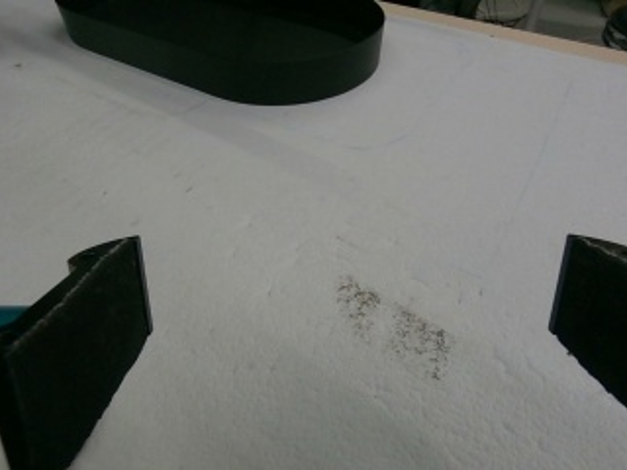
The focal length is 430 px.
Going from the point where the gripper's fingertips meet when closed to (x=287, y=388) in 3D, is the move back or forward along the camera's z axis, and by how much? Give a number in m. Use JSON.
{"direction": "forward", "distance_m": 0.035}

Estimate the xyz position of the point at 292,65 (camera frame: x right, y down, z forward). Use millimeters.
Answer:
(-13, -104, 260)

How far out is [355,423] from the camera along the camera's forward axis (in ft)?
0.459

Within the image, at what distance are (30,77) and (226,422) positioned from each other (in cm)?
30.7

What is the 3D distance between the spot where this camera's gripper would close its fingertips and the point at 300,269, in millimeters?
74

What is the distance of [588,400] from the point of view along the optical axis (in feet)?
0.480

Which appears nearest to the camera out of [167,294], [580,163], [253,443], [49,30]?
[253,443]

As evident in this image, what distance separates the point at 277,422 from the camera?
140 millimetres

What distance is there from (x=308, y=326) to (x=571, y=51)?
0.320m

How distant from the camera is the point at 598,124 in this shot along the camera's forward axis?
0.872 feet

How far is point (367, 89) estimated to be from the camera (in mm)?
295

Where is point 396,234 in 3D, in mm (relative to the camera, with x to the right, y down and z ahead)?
(39, -1, 200)

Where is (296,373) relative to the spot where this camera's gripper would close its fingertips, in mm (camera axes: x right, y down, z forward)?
(-12, 41, 40)

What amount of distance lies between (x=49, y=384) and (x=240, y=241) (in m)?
0.138

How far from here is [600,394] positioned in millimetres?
148

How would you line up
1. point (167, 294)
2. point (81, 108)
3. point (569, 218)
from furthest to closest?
point (81, 108), point (569, 218), point (167, 294)

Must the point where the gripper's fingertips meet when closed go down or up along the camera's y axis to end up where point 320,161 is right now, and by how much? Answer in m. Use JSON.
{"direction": "up", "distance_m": 0.050}

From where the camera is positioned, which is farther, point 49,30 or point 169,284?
point 49,30

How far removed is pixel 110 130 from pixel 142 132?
21mm

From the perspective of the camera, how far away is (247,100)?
0.279m

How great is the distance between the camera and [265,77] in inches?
10.46

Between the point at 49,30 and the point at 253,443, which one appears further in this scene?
the point at 49,30

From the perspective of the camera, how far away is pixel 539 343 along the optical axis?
161 millimetres

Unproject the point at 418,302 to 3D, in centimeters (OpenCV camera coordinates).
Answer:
(4.2, 2.7, 17.4)

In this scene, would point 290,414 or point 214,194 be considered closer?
point 290,414

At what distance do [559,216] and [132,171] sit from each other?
0.222 metres

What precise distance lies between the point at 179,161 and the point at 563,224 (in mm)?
201
